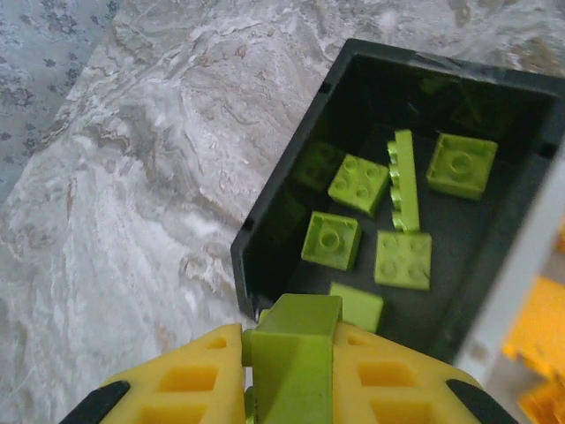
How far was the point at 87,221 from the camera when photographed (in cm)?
36.3

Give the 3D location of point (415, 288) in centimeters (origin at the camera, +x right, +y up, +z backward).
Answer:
(8.4, -4.8, -21.8)

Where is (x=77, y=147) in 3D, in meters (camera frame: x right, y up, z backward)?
(-0.246, 0.078, -0.407)

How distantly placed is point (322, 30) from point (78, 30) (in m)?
0.375

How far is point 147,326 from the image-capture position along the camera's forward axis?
0.972ft

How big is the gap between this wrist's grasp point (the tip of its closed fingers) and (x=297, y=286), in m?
0.159

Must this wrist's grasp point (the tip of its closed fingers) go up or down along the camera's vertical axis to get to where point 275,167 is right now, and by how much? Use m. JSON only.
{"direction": "up", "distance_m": 0.061}

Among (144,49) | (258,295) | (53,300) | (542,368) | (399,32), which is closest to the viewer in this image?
(542,368)

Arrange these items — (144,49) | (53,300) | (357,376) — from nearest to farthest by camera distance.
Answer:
(357,376) → (53,300) → (144,49)

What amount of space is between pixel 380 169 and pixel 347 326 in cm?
16.0

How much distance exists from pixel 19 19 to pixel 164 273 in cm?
38.6

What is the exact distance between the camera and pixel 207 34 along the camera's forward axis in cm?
37.1

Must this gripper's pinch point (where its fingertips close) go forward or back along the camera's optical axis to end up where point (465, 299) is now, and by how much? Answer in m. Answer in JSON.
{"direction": "forward", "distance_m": 0.048}

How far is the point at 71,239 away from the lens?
1.197ft

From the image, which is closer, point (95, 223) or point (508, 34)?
point (508, 34)

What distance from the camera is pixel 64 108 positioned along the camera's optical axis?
0.441 m

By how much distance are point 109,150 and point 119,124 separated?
0.032m

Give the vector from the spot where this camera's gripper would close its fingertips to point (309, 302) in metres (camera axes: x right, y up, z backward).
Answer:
(0.006, 0.010, -0.002)

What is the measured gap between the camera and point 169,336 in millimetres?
285

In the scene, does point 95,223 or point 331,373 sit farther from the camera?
point 95,223

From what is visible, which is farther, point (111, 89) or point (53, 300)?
point (111, 89)

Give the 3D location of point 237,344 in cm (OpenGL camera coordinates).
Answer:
(-1.0, -3.0, -7.9)

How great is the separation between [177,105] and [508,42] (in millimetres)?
294

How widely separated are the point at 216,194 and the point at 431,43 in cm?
21.2

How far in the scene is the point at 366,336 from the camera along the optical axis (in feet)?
0.266

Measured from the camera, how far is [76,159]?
1.315 feet

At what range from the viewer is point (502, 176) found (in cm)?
21.6
